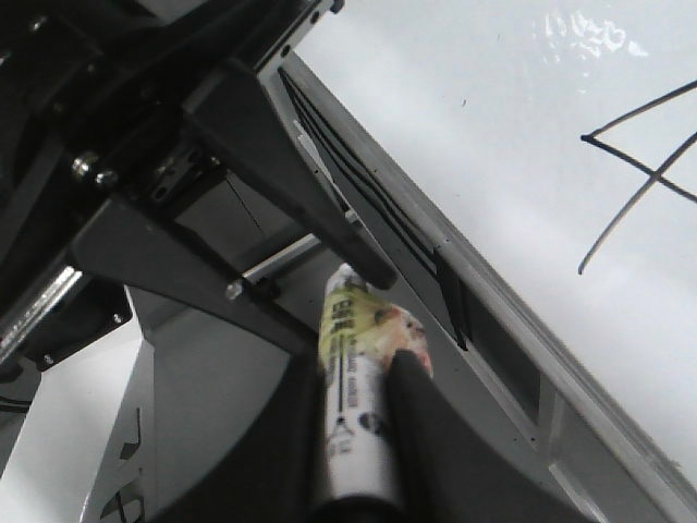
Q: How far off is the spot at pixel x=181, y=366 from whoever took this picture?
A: 1.38 meters
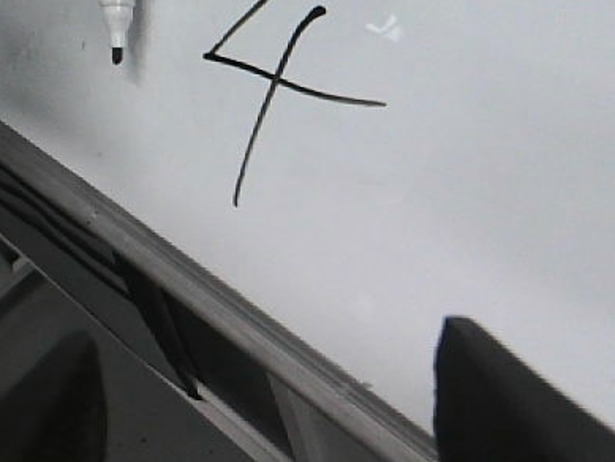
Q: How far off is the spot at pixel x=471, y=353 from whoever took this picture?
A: 0.10 meters
